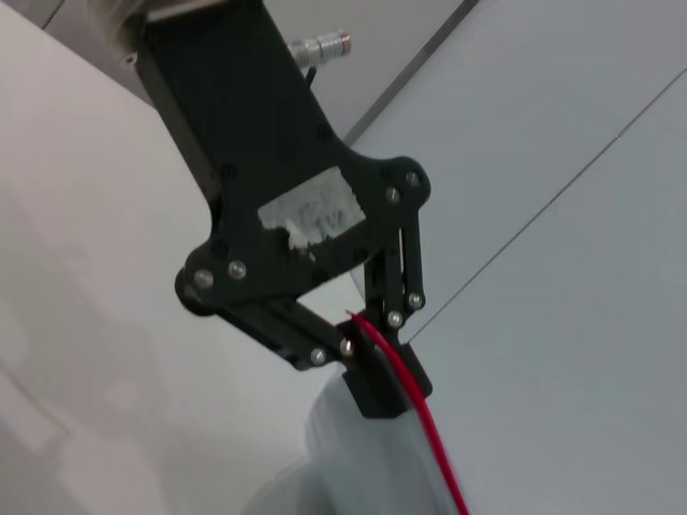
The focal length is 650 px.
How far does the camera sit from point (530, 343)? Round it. 50 centimeters
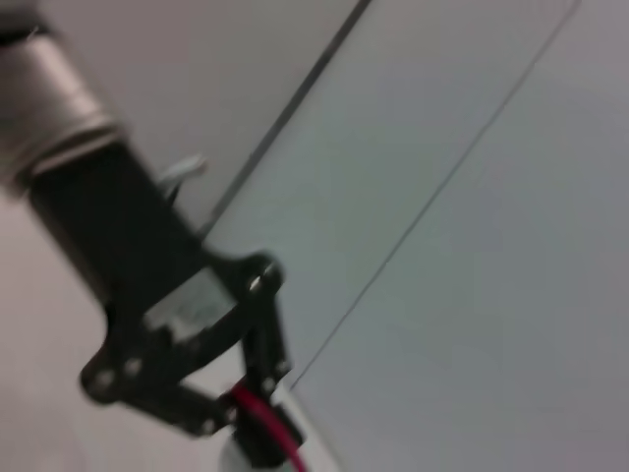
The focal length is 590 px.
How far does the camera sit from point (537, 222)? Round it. 50 centimeters
